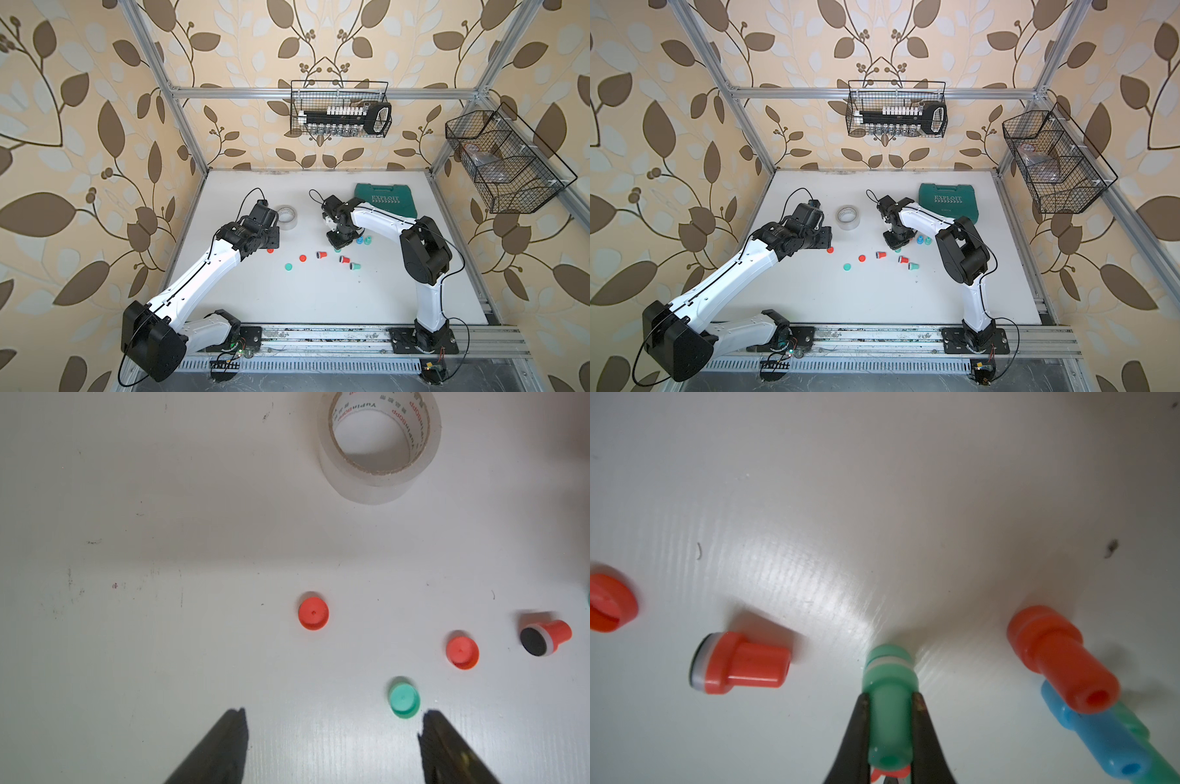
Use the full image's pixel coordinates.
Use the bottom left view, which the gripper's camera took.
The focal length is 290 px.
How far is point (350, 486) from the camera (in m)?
0.235
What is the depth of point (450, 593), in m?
0.260
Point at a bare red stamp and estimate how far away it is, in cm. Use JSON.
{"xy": [545, 638], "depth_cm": 23.6}
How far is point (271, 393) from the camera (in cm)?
27.2
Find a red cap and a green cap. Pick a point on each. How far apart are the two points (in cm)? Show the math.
Red cap: at (313, 613), depth: about 25.1 cm
Green cap: at (403, 698), depth: about 24.8 cm
Offset in the image plane: about 10.3 cm
Depth offset = 25.1 - 24.8 = 0.3 cm
Distance = sqrt(offset in the image plane^2 + depth offset^2) = sqrt(10.3^2 + 0.3^2) = 10.3 cm
